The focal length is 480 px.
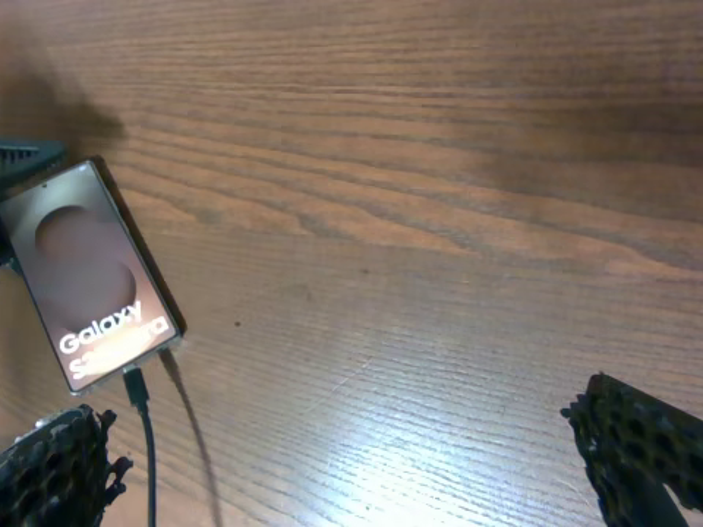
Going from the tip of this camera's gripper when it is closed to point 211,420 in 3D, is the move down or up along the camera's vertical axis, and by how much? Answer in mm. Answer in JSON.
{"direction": "down", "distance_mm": 67}

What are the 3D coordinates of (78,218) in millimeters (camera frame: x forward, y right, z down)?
(341, -203, -33)

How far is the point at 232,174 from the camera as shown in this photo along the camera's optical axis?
31.2 centimetres

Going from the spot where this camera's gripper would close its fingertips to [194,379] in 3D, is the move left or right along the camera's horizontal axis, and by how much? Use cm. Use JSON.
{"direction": "left", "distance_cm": 9.9}

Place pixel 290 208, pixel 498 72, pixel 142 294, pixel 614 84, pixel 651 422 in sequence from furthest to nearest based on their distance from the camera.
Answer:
pixel 142 294 → pixel 290 208 → pixel 498 72 → pixel 614 84 → pixel 651 422

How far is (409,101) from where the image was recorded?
0.272 meters

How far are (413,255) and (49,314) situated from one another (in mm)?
260

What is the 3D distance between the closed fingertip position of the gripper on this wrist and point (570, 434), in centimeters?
4.6

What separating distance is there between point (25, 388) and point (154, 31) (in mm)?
304

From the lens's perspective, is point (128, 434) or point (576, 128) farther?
point (128, 434)

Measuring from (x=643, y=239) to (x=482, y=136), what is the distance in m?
0.091

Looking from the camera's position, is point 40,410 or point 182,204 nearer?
point 182,204

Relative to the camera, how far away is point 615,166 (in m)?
0.231

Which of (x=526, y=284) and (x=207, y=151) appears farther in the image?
(x=207, y=151)

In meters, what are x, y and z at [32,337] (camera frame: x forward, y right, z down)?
(0.374, -0.262, 0.061)

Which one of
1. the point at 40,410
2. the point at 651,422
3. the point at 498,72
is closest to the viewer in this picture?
the point at 651,422

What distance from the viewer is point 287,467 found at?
28.0 cm

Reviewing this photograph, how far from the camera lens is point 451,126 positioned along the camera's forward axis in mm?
261

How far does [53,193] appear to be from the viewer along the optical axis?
13.61 inches

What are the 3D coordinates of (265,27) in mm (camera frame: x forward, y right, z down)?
(313, -57, -158)

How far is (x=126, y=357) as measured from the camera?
31.3 centimetres

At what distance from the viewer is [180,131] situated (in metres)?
0.333

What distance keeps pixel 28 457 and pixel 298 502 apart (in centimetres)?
23.2

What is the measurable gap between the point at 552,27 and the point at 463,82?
0.050 meters

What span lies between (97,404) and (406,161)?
0.282 metres

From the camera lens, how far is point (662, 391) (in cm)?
21.7

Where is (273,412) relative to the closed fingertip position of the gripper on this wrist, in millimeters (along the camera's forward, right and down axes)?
(192, -42, 56)
